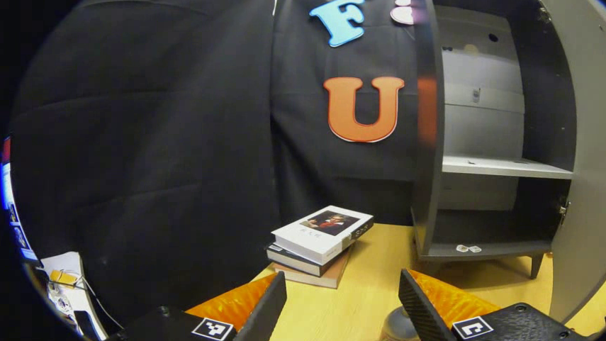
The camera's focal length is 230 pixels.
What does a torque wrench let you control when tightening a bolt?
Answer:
How much turning force is applied
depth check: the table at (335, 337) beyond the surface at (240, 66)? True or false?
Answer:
false
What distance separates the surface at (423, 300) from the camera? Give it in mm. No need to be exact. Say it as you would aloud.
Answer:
eighty-seven millimetres
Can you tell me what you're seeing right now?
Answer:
I see a light wooden surface with a small stack of books and an open grey cabinet, in front of a black cloth backdrop with colourful letters on it, and my gripper's fingers are at the bottom.
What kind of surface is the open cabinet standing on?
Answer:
A light wooden-looking surface
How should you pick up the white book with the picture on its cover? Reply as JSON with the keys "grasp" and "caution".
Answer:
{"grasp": "Close your fingers on the top and bottom covers near an edge, keeping the book level", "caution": "Lift gently so the books underneath don't slide"}
